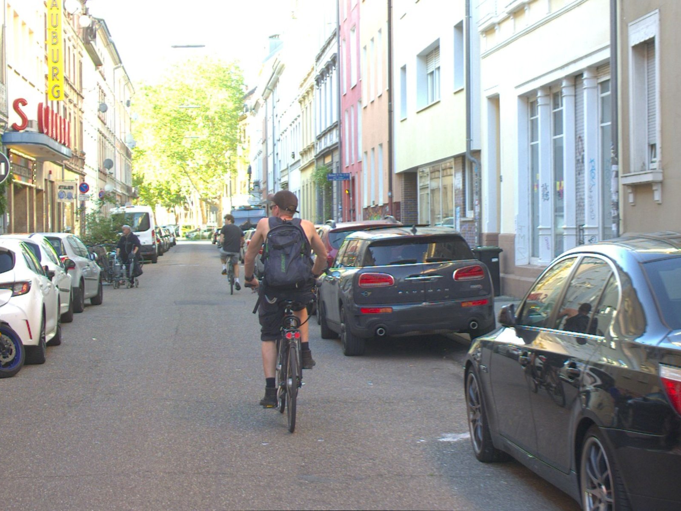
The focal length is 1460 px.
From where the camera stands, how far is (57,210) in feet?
191

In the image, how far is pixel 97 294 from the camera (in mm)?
26884

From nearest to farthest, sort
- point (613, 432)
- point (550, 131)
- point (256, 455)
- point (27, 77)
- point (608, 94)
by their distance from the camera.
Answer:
point (613, 432) → point (256, 455) → point (608, 94) → point (550, 131) → point (27, 77)

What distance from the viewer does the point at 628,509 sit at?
255 inches

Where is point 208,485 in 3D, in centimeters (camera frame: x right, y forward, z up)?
(-77, 850, -133)

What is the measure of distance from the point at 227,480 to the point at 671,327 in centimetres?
360

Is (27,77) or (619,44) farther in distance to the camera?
(27,77)

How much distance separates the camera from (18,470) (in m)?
9.22

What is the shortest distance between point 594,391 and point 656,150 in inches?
503

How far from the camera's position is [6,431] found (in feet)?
36.3

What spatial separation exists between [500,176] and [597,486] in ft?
72.9

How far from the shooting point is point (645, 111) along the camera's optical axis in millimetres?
19177

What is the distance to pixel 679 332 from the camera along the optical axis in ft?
20.7

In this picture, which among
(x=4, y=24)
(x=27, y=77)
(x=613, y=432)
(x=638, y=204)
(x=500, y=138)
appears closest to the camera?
(x=613, y=432)

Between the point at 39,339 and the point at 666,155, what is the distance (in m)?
8.54

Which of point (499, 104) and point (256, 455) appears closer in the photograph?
point (256, 455)

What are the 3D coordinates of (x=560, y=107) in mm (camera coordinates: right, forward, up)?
(3702, 24535, 2469)

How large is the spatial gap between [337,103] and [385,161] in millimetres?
19030

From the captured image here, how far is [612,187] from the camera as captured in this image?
21647 millimetres

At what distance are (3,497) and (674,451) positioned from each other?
161 inches

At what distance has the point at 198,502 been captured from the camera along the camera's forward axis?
8.05 meters

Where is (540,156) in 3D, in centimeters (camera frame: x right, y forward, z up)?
(359, 2620, 177)

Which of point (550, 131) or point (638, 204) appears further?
point (550, 131)
